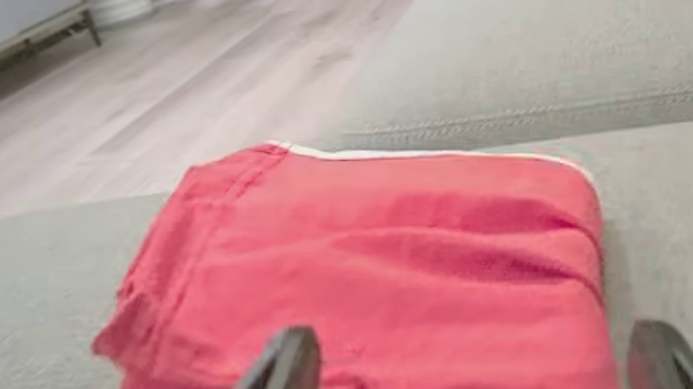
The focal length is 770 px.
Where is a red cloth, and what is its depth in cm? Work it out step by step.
Position in the image: (422, 253)
Edge pixels: (94, 350), (603, 317)
Apparent size = √((603 - 94)² + (350 - 317)²) = 510 px
True size ≈ 15.5 cm
Depth = focal length · true size / apparent size = 770 · 15.5 / 510 = 23.4 cm
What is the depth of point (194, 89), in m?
2.111
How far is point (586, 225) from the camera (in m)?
0.258
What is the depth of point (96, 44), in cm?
296.6
